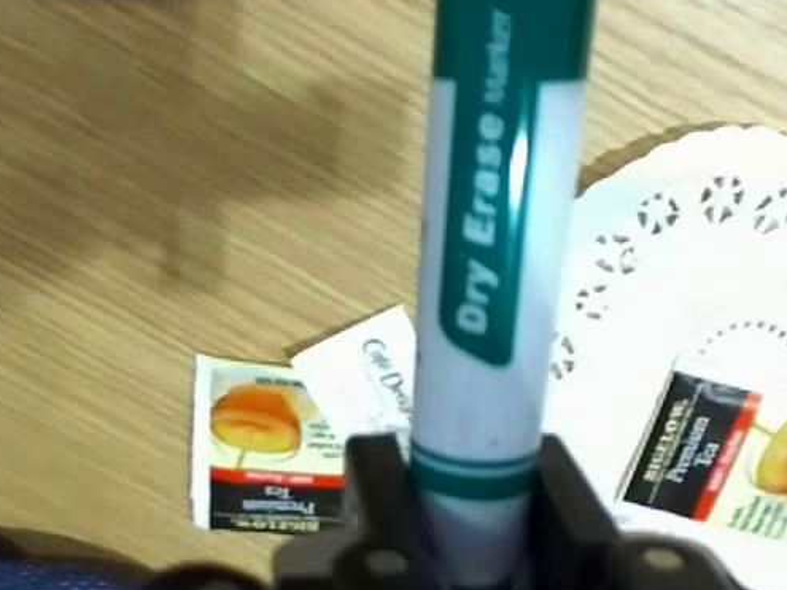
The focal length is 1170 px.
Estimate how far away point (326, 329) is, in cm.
36.0
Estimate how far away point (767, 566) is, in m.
0.366
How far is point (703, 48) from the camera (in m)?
0.308
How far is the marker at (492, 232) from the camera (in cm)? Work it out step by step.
Real size: about 1.7 cm
Edges: (424, 224), (567, 242)
Apparent size = sqrt((567 - 424)^2 + (242 - 224)^2) = 144 px
Distance from the camera = focal length * real size / apparent size = 1170 * 1.7 / 144 = 13.8 cm
